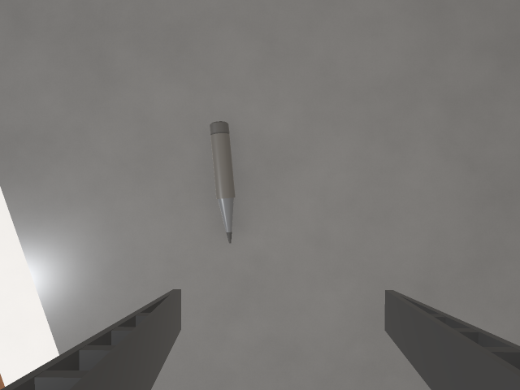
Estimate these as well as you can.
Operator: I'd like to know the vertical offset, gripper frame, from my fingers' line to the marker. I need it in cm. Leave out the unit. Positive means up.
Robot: +6.3
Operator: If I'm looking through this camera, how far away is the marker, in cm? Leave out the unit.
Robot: 20.1
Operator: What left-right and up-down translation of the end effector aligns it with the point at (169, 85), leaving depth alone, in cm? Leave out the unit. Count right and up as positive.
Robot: (-7.7, +12.9)
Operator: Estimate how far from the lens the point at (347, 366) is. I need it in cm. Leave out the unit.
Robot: 21.2
